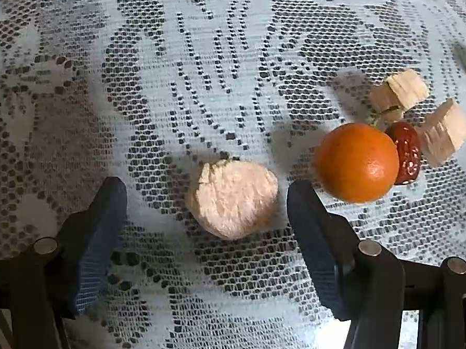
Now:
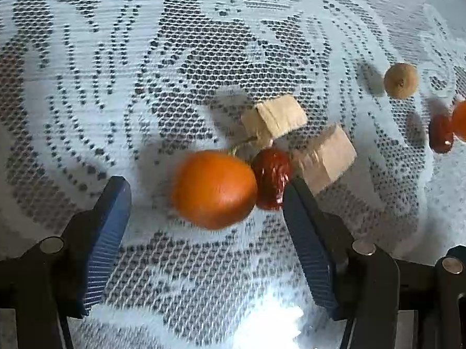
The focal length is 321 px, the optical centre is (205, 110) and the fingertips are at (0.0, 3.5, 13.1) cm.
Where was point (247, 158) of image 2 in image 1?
[384, 131]
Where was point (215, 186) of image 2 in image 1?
[366, 156]
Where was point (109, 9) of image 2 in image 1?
out of view
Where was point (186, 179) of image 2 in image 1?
[338, 151]
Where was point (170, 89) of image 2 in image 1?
[294, 71]
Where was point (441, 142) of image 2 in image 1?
out of view
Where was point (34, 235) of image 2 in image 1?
[160, 228]
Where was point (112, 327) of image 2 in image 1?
[245, 321]
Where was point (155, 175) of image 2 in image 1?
[289, 156]
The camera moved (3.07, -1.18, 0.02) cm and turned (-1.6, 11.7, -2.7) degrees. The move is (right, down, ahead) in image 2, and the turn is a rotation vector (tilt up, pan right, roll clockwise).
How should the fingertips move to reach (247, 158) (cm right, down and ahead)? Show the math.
Same point in image 1: (384, 131)
Lens distortion: too large to triangulate
Estimated depth ≈ 15.9 cm
Right of the camera = (x - centre x) * depth / focal length = (247 - 205) * 15.9 / 321 = 2.1 cm
Down from the camera = (y - centre y) * depth / focal length = (158 - 110) * 15.9 / 321 = 2.4 cm
Offset = (right, down, depth) - fingertips = (2.1, 2.4, 15.9) - (0.0, 3.5, 13.1) = (2.1, -1.1, 2.8) cm
Would closing now pinch that exact spot? no
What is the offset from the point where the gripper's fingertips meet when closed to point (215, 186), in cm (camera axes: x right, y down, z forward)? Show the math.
Same point in image 1: (366, 156)
Lens distortion: too large to triangulate
Estimated depth ≈ 11.3 cm
Right of the camera = (x - centre x) * depth / focal length = (215 - 205) * 11.3 / 321 = 0.4 cm
Down from the camera = (y - centre y) * depth / focal length = (186 - 110) * 11.3 / 321 = 2.7 cm
Offset = (right, down, depth) - fingertips = (0.4, 2.7, 11.3) - (0.0, 3.5, 13.1) = (0.4, -0.8, -1.8) cm
Would closing now pinch that exact spot? maybe
